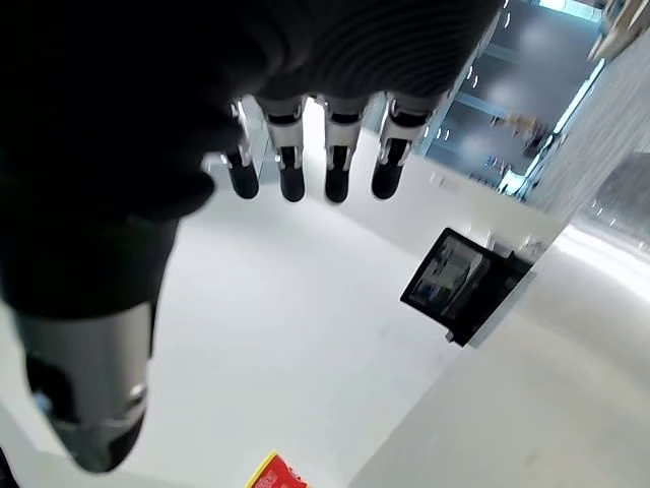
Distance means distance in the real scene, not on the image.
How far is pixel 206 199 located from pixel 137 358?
0.04m

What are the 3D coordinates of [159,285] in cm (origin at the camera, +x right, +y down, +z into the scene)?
(-3.0, 0.5, 6.5)

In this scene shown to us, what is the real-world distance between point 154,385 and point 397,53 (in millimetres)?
889

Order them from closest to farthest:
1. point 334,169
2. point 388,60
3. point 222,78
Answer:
1. point 222,78
2. point 388,60
3. point 334,169

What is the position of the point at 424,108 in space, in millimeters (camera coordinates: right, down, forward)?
(42, -55, 118)

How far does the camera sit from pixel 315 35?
69 millimetres

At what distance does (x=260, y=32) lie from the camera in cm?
5.4

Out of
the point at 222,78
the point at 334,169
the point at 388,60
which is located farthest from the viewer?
the point at 334,169

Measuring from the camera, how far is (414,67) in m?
0.08

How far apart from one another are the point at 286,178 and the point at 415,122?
0.09m

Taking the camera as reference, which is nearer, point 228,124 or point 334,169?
point 228,124

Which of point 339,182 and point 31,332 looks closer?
point 31,332

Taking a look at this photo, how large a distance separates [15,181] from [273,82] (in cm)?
6.2

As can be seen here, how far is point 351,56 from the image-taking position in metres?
0.07

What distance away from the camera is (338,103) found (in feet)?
0.44

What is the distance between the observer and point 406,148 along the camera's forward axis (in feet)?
0.50

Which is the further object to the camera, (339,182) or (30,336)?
(339,182)

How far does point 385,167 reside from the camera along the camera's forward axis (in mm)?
170

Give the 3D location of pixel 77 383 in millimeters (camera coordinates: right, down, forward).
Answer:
(-44, 23, 60)

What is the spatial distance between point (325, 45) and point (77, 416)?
9.3cm

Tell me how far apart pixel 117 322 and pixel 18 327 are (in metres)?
0.02

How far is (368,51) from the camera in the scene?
7.4 cm

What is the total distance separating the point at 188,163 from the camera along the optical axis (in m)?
0.06
